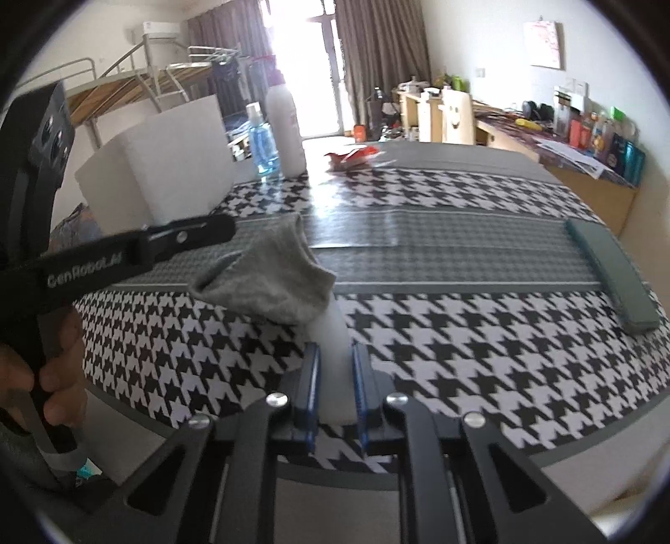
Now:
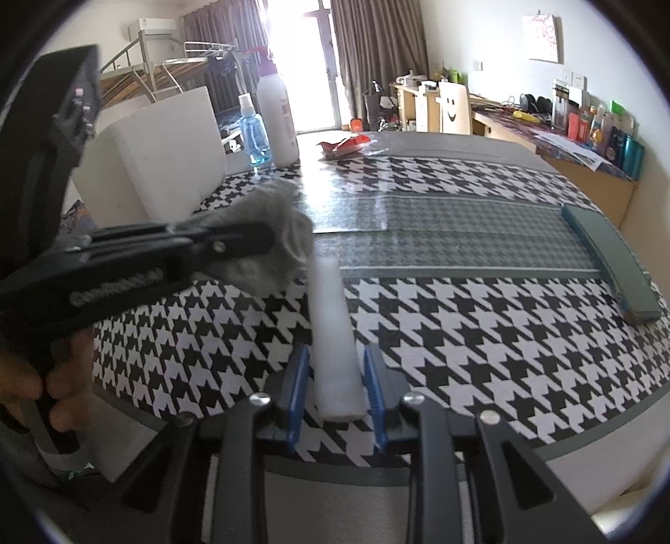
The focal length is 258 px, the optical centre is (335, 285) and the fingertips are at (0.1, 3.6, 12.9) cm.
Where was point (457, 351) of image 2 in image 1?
[466, 364]
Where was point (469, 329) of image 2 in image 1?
[477, 343]
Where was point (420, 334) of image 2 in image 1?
[431, 348]
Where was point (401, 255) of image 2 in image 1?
[412, 270]
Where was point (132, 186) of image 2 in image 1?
[142, 196]
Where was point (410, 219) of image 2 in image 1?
[420, 235]
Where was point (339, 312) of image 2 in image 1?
[351, 327]
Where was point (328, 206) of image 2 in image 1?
[338, 220]
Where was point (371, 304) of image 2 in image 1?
[385, 319]
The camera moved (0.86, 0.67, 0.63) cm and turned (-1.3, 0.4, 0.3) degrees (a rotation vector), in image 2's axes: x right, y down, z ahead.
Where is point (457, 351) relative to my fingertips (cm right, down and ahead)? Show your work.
In image 1: (466, 364)
Lens distortion: too large to triangulate
Depth ~ 12.5 cm
Right of the camera ~ 6.7 cm
Down from the camera ~ 3.6 cm
From the fingertips = (right, down, depth) - fingertips = (6.7, 3.6, 12.5) - (0.1, 3.6, 12.9) = (6.6, 0.0, -0.4) cm
Would closing now pinch that exact spot? no
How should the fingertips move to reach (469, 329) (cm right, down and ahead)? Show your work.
In image 1: (477, 343)
Lens distortion: too large to triangulate
Depth ~ 13.3 cm
Right of the camera ~ 7.8 cm
Down from the camera ~ 2.6 cm
From the fingertips = (right, down, depth) - fingertips = (7.8, 2.6, 13.3) - (0.1, 3.6, 12.9) = (7.7, -1.0, 0.4) cm
Would closing now pinch that exact spot? no
